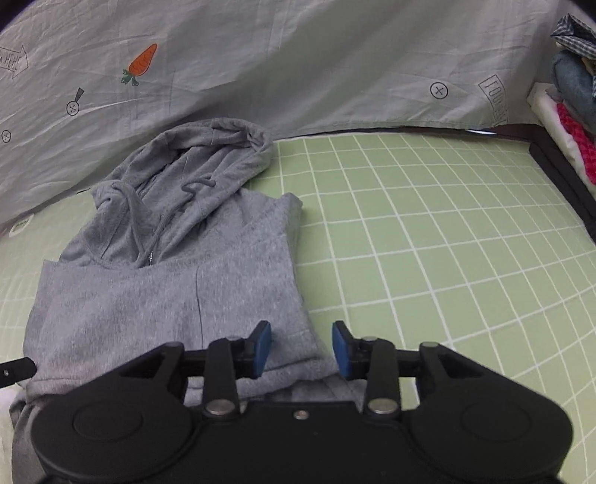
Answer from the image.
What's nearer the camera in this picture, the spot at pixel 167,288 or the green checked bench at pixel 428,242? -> spot at pixel 167,288
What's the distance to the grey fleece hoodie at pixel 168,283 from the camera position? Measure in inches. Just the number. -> 8.6
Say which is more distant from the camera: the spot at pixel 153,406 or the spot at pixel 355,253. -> spot at pixel 355,253
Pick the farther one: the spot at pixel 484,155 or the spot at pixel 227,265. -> spot at pixel 484,155
